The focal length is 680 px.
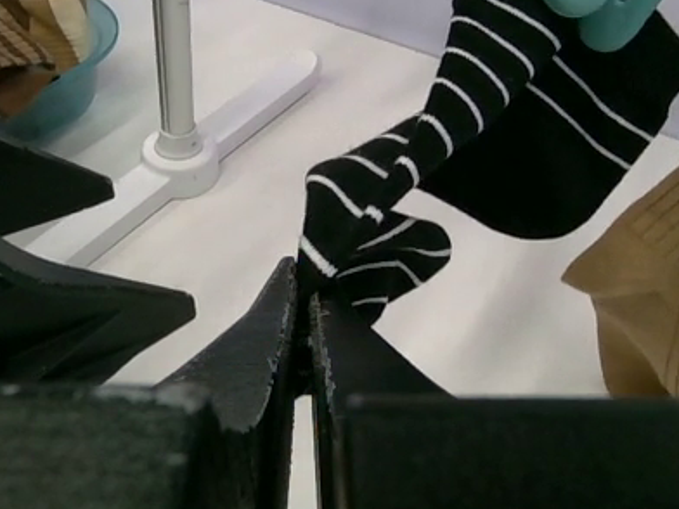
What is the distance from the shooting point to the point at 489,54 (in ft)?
0.48

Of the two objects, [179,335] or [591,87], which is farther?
[179,335]

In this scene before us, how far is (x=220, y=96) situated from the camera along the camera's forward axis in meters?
0.60

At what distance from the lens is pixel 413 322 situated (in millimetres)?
427

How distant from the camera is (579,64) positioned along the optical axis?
0.16 metres

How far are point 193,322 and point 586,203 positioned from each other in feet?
0.94

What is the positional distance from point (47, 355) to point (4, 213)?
0.11 meters

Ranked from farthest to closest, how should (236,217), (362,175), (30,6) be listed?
1. (30,6)
2. (236,217)
3. (362,175)

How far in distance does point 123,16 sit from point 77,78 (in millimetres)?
243

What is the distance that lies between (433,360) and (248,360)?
326 millimetres

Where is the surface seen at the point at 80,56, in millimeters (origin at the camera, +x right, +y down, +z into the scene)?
(-216, -165, 544)

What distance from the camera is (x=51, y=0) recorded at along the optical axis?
511 mm

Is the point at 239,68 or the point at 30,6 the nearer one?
the point at 30,6

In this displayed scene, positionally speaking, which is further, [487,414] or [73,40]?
[73,40]

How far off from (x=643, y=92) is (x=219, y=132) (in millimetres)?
398

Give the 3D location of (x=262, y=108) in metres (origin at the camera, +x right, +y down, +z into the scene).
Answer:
(-0.064, -0.121, 0.552)

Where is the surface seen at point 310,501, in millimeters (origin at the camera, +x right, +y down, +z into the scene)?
(-2, 19, 54)

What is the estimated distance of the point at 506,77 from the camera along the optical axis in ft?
0.48

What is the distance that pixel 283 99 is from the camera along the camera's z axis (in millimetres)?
572

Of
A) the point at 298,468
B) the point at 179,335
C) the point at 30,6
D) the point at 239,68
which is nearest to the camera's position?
the point at 298,468

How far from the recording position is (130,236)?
461 mm

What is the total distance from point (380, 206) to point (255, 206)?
1.211ft

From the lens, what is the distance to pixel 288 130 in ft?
1.86
